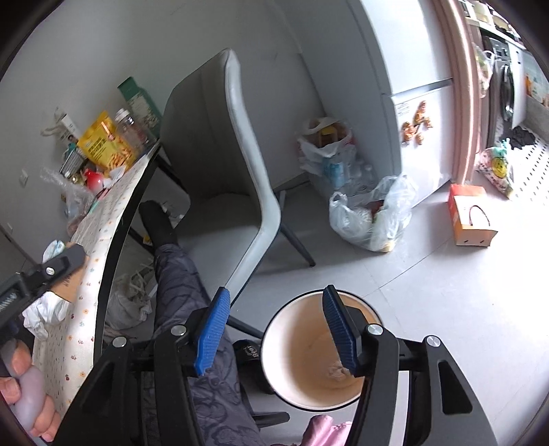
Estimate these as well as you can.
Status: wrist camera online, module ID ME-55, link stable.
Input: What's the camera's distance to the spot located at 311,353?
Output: 51.3 cm.
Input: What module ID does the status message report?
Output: The status message reports module ID ME-55.
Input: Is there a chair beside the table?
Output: Yes, there is.
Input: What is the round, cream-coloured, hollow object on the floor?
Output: A basin.
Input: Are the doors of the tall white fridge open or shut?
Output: Shut.
